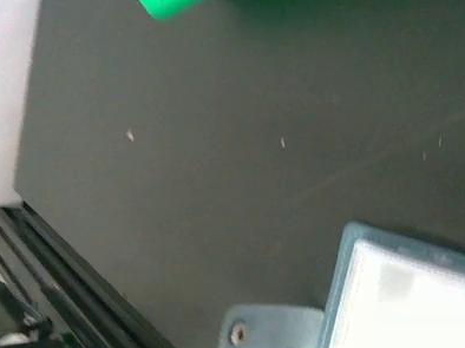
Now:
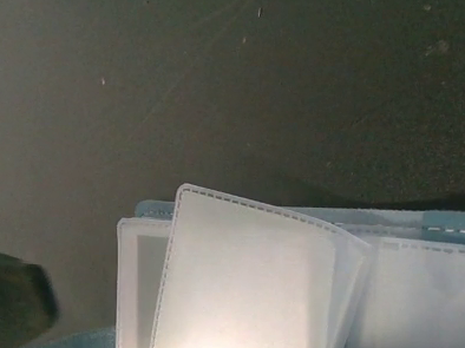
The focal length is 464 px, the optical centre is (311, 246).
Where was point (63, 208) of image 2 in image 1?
[226, 228]
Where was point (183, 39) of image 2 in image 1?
[367, 138]
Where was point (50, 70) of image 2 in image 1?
[224, 117]
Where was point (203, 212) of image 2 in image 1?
[396, 281]
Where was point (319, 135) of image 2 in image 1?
out of view
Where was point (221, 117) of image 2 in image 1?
[395, 204]
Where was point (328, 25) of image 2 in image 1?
out of view
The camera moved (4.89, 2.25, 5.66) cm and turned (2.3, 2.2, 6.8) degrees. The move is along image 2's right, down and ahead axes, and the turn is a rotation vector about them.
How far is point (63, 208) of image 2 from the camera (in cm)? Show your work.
In image 1: (226, 228)
Lens distortion: small
Corrected for the turn = (226, 228) rotated by (-2.3, -2.2, -6.8) degrees = (207, 258)
Shift in x = 207 − 63 = 144 px
Pixels from centre = 207 − 311 = -104 px
Depth = (focal length × move right − pixels from centre × move ahead) ÷ shift = (464 × 4.89 − (-104) × 5.66) ÷ 144 = (2268.96 − (-588.64)) ÷ 144 = 2857.6 ÷ 144 = 19.8 cm
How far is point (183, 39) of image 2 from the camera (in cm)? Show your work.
In image 1: (367, 138)
Lens distortion: small
Corrected for the turn = (367, 138) rotated by (-2.3, -2.2, -6.8) degrees = (337, 153)
Shift in x = 337 − 183 = 154 px
Pixels from centre = 337 − 311 = 26 px
Depth = (focal length × move right − pixels from centre × move ahead) ÷ shift = (464 × 4.89 − 26 × 5.66) ÷ 154 = (2268.96 − 147.16) ÷ 154 = 2121.8 ÷ 154 = 13.8 cm
